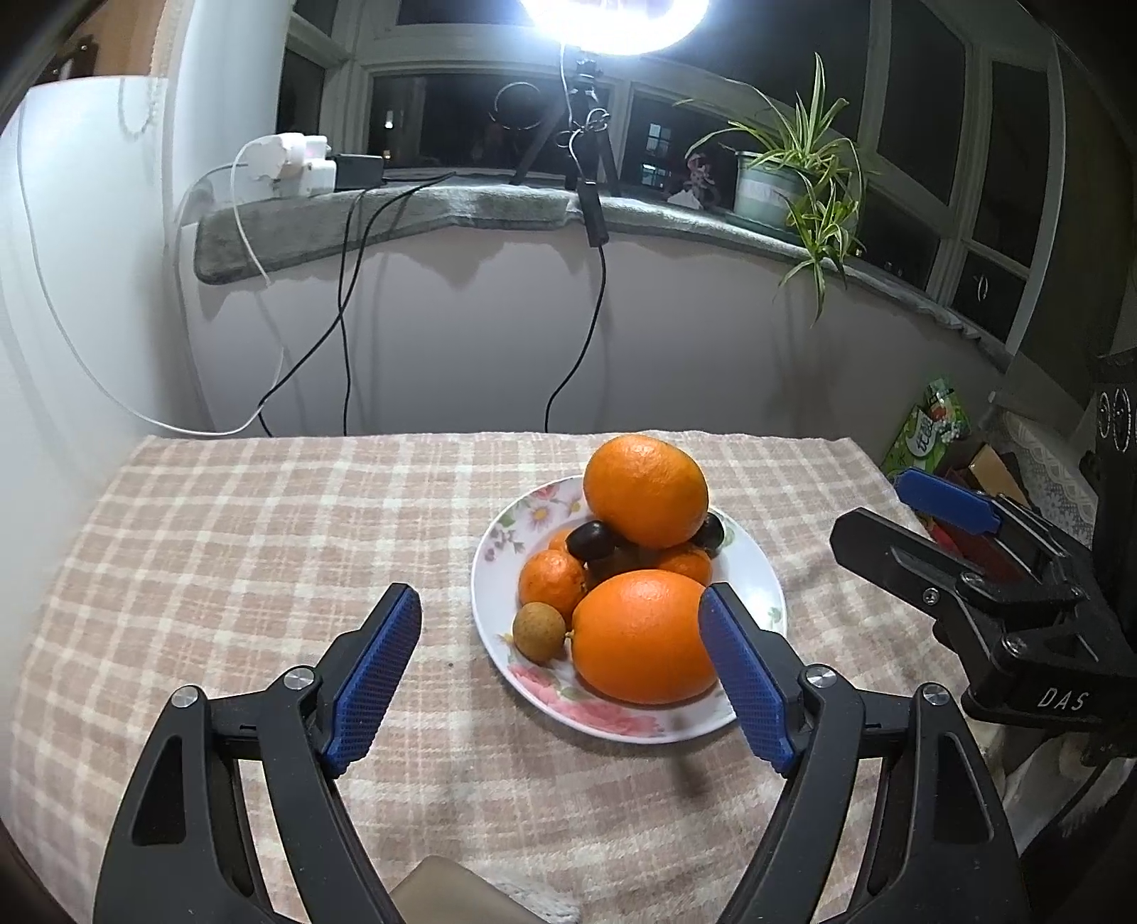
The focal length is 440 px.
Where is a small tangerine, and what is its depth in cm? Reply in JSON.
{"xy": [551, 582], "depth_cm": 21.3}
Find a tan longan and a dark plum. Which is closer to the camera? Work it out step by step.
Tan longan: at (539, 624), depth ≈ 19.2 cm
Dark plum: at (589, 539), depth ≈ 22.9 cm
Depths: 19.2 < 22.9
Closer to the camera: tan longan
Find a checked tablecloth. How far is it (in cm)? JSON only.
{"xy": [249, 539], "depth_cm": 24.2}
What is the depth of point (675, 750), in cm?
17.9
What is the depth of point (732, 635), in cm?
9.1
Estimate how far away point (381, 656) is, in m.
0.09
